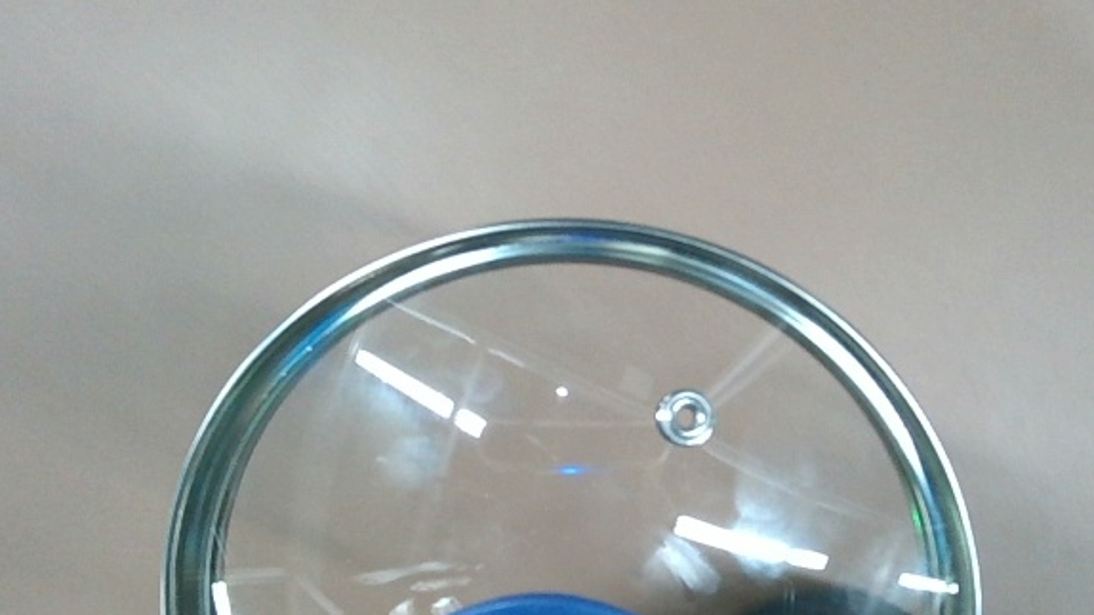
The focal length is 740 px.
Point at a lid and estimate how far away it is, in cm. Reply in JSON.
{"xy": [599, 410], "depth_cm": 35.5}
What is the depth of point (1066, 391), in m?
0.38
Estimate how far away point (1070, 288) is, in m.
0.37
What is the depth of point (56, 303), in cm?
39.3
